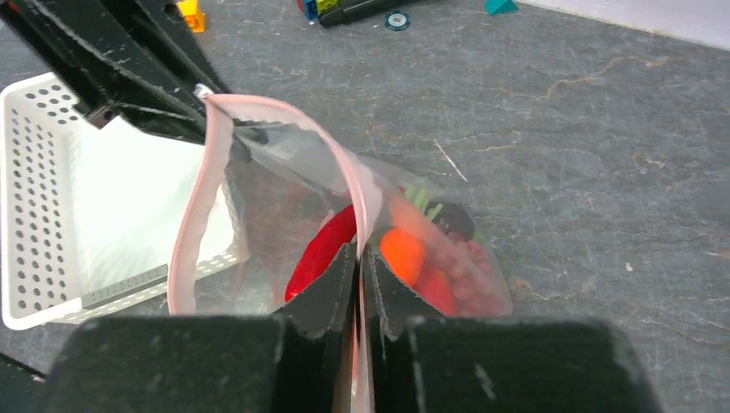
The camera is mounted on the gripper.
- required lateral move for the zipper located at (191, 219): left
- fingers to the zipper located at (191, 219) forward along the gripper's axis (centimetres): 4
